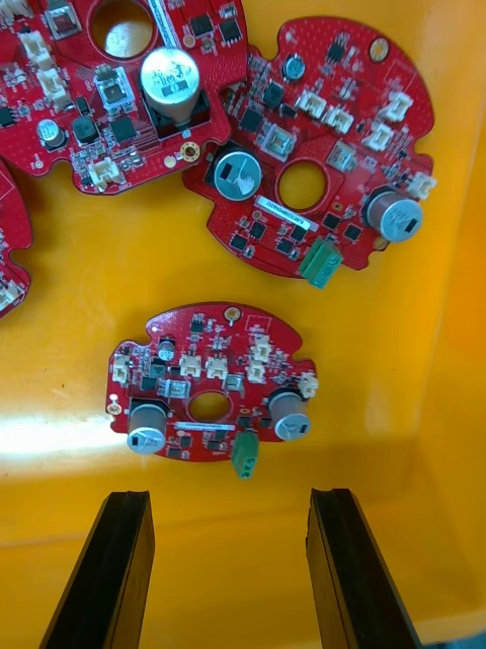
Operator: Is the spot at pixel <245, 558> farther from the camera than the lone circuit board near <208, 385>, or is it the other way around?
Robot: the spot at pixel <245, 558>
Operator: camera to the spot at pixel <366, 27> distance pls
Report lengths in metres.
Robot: 0.129 m
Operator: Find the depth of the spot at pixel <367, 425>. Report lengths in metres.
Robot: 0.213 m
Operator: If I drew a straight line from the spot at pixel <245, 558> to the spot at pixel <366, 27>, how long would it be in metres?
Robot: 0.237 m
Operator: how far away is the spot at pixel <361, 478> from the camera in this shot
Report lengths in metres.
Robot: 0.227 m
